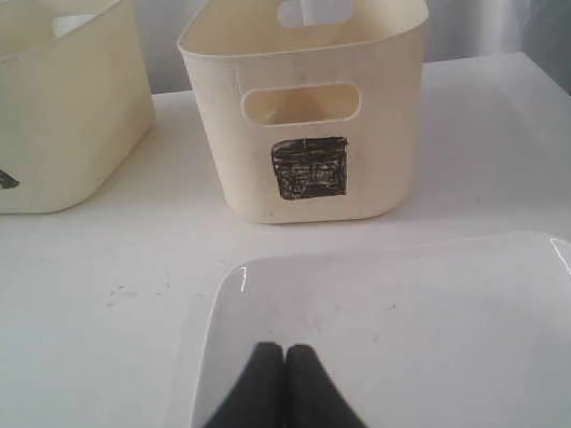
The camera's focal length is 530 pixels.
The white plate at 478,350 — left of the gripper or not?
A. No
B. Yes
A
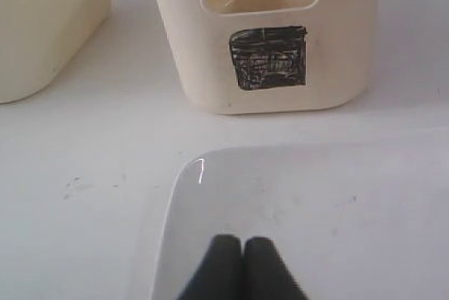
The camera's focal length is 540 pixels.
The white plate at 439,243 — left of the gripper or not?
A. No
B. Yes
A
